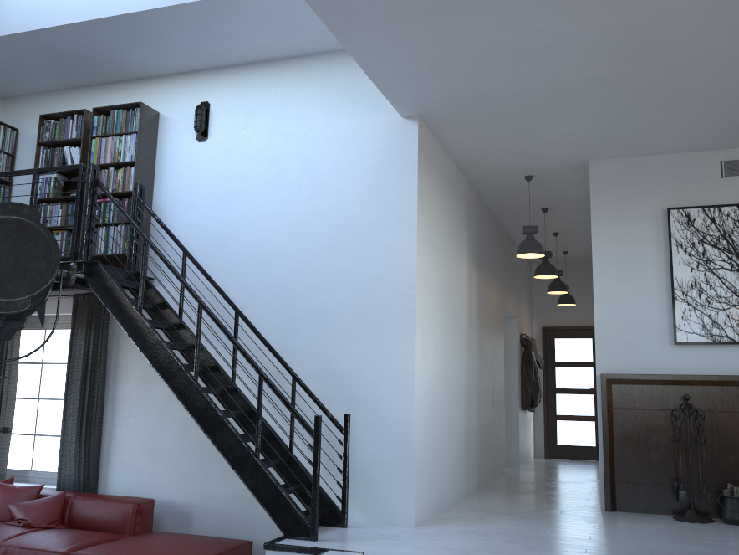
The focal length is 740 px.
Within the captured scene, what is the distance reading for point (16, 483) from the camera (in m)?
7.09

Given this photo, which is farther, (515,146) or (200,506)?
(515,146)

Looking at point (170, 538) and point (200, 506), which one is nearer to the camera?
point (170, 538)

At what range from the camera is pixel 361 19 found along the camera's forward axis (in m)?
4.63

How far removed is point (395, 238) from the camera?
613 cm

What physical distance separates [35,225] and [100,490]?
4.96 meters

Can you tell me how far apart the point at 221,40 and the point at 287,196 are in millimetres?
1477

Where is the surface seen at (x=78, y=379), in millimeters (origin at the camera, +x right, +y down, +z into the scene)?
(-2680, 937, 6849)

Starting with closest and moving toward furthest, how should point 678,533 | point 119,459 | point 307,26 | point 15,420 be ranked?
point 678,533, point 307,26, point 119,459, point 15,420

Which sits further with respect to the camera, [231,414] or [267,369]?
[267,369]

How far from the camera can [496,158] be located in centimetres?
732

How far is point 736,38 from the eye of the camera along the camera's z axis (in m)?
4.76

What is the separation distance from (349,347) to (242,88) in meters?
2.66

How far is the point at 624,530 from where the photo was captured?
577 centimetres

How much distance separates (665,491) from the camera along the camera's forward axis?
21.7 ft

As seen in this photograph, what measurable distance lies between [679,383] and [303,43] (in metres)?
4.52

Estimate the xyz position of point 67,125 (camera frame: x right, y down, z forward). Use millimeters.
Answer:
(-2941, -1481, 7171)

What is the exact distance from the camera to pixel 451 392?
23.0 ft

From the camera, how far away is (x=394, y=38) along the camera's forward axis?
4880mm

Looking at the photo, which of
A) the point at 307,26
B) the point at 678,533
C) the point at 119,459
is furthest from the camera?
the point at 119,459

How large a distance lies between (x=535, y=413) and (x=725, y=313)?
6310 mm

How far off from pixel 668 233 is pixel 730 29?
2619mm

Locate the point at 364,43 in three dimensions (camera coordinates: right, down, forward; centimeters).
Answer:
(-3, -158, 496)
